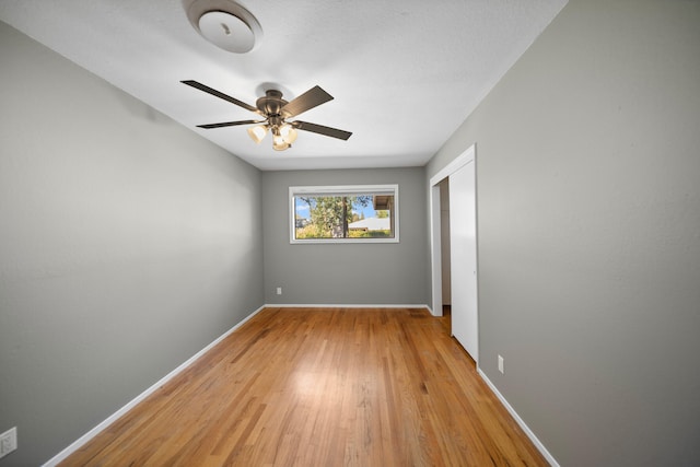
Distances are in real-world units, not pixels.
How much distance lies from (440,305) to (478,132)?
2624mm

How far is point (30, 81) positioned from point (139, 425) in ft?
7.19

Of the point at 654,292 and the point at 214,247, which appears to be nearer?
the point at 654,292

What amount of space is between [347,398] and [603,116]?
2.27 meters

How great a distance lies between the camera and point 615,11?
101 centimetres

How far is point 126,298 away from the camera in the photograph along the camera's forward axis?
192cm

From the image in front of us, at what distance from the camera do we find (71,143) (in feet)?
5.18

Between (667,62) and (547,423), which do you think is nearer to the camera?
(667,62)

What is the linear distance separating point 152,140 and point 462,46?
2464 millimetres

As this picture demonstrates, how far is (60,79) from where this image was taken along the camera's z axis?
5.03 ft

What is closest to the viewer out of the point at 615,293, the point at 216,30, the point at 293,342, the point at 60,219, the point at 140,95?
the point at 615,293

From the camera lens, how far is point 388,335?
10.5ft

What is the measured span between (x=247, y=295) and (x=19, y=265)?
2680 mm

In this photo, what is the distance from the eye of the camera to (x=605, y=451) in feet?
3.55

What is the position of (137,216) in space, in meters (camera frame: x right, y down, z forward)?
(-1.68, -0.14, 2.02)

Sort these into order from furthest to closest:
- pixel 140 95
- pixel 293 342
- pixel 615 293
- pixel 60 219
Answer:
pixel 293 342 → pixel 140 95 → pixel 60 219 → pixel 615 293

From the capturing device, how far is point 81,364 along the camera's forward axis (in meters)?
1.61

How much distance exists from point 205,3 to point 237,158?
8.70 feet

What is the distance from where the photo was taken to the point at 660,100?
2.84ft

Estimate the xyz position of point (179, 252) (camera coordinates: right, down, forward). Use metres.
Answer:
(-1.66, 0.18, 2.49)

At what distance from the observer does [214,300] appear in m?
3.05

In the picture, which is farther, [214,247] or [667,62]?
[214,247]

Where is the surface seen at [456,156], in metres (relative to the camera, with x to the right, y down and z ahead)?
(1.16, -0.83, 2.77)
